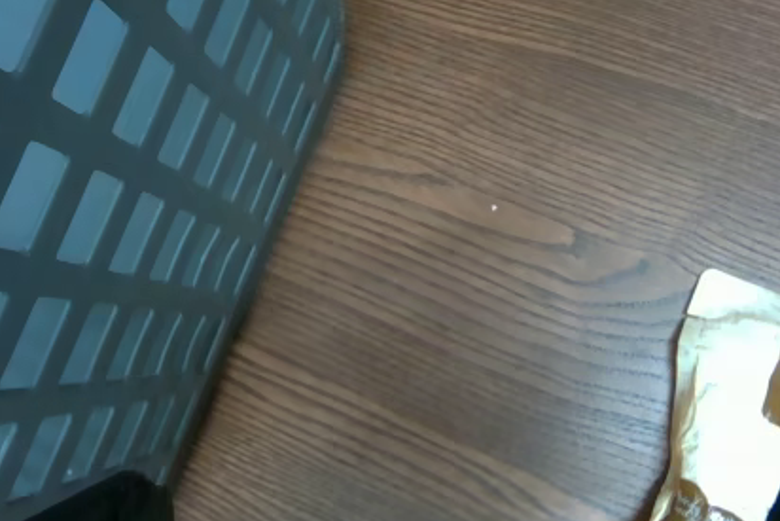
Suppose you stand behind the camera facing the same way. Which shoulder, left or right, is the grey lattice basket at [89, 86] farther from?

right

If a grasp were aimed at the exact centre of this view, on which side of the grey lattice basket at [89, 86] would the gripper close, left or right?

right

